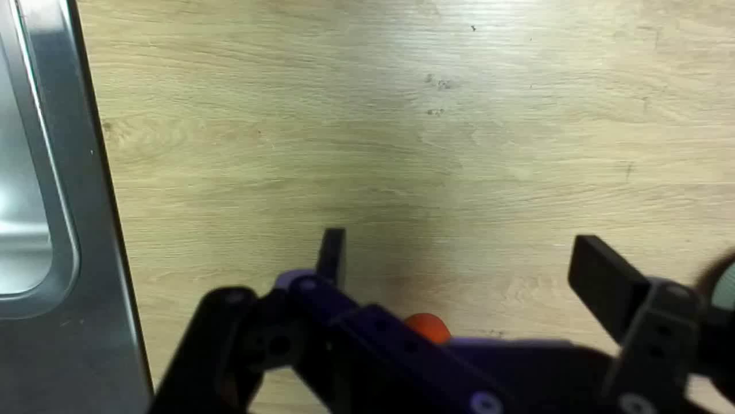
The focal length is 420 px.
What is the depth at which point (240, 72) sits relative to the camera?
40.6 cm

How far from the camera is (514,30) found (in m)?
0.38

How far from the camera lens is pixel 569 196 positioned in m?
0.43

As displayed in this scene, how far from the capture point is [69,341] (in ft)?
1.73

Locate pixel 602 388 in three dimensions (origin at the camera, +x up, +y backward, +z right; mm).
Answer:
(-32, -75, 41)

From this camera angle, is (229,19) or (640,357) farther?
(229,19)

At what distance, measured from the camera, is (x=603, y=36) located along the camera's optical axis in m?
0.38

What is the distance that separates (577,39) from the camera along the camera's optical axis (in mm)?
381

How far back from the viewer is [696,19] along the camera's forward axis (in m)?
0.37

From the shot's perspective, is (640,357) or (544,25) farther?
(544,25)

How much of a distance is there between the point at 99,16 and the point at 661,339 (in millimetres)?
491

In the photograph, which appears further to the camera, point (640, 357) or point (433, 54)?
point (433, 54)

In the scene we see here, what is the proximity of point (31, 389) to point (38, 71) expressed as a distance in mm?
415

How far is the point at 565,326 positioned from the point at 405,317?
0.580 ft

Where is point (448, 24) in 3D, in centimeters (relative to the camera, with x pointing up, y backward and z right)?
(16.7, -38.3, 7.0)

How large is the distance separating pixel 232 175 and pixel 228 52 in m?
0.12

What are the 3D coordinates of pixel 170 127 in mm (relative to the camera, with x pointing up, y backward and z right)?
(81, -427, -204)

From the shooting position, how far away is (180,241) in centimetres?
46.6

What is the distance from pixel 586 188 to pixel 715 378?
0.34 metres

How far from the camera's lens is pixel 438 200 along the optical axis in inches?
17.11

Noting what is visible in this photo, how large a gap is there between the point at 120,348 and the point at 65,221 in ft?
0.56
